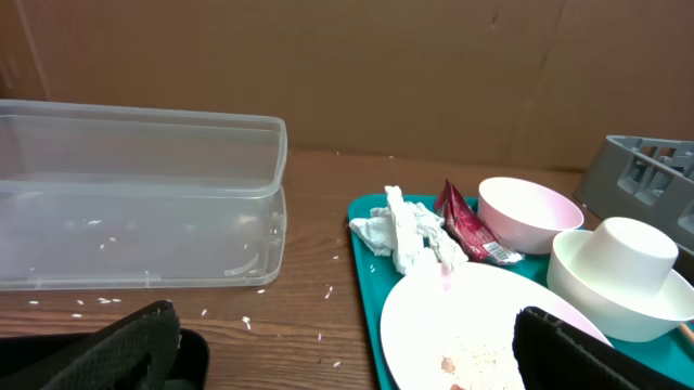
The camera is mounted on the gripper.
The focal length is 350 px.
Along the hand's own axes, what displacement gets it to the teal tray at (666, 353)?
28.1 cm right, 18.8 cm down, 14.5 cm forward.
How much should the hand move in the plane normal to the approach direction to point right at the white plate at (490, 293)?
13.1 cm right, 15.0 cm down.
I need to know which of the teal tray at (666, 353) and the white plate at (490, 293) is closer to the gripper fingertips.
The white plate.
